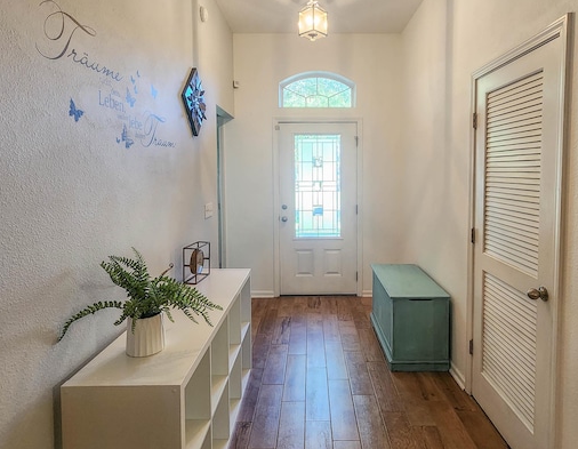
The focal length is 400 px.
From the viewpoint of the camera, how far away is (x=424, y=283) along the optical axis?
3.15 m

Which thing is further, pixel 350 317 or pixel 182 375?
pixel 350 317

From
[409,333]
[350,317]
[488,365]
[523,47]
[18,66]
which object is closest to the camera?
[18,66]

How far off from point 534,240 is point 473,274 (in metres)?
0.72

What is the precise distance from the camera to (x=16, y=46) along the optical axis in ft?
3.60

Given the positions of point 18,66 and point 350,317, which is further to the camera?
point 350,317

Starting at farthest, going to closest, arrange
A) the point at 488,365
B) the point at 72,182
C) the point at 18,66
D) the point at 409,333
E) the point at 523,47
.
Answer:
the point at 409,333 > the point at 488,365 > the point at 523,47 > the point at 72,182 > the point at 18,66

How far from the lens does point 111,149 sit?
163 cm

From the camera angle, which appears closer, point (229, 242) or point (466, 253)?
point (466, 253)

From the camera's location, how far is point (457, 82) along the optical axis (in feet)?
8.89

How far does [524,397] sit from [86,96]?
2312 mm

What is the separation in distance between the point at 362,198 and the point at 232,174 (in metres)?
1.53

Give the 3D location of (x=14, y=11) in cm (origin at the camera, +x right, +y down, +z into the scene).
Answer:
(-74, -57, 109)

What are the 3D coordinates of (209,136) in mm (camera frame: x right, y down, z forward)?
(-666, -742, 3352)

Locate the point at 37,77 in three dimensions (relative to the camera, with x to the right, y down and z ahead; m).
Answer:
(-0.74, -0.43, 1.18)

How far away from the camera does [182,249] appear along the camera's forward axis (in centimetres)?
255

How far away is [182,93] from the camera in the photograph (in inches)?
102

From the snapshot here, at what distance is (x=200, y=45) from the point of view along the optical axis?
10.1 ft

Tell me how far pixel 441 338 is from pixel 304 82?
3.13 metres

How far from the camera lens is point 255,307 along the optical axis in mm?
4366

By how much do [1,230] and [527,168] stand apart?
2.06 m

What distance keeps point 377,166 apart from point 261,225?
1.51 m

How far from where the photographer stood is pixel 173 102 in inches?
94.6
